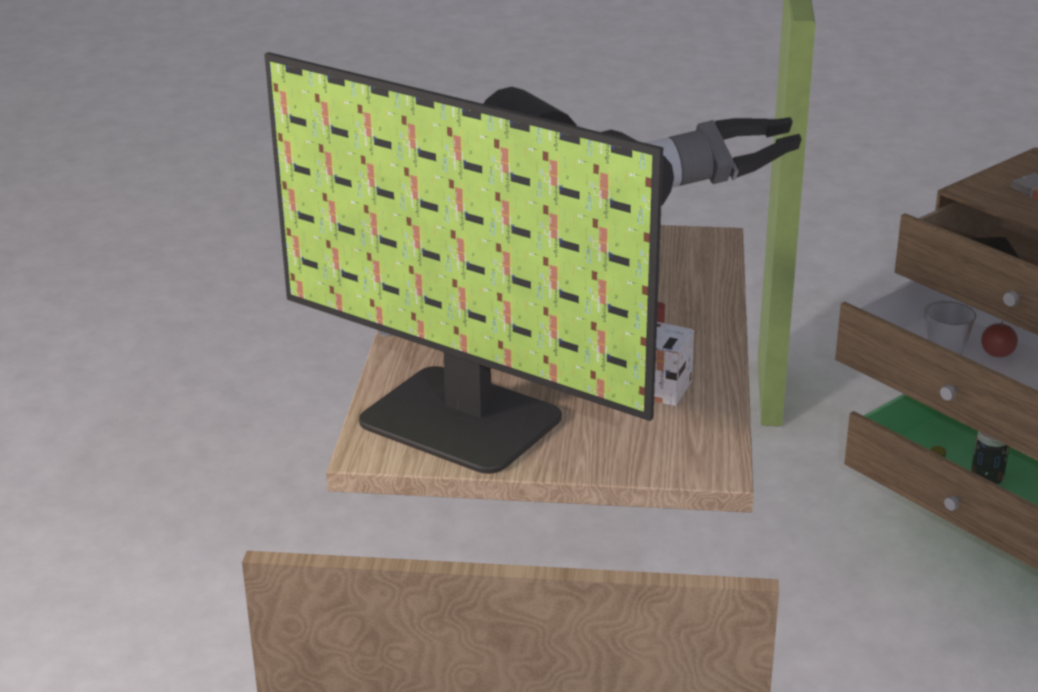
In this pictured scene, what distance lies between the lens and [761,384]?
3621mm

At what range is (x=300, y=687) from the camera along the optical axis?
172.3cm

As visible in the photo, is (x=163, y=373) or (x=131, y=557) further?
(x=163, y=373)

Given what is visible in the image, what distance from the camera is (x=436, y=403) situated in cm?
210.3

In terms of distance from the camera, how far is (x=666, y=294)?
7.784ft

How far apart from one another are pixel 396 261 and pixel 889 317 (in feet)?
4.504

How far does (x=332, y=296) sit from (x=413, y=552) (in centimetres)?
119.6

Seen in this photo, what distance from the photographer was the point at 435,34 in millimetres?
5831

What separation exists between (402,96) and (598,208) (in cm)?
27.6

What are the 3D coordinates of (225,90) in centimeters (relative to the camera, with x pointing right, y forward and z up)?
(-96.0, 537.9, 83.8)

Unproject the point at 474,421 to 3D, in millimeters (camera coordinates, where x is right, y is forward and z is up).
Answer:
(-56, 2064, -95)

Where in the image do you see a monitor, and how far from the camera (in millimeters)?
[469, 252], 1946 millimeters

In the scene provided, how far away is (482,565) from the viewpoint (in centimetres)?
163.8

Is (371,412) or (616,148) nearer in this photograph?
(616,148)

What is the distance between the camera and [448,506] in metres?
3.345

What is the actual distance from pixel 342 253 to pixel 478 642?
608mm

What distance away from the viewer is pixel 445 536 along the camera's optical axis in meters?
3.259

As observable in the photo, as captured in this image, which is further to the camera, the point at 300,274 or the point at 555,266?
the point at 300,274
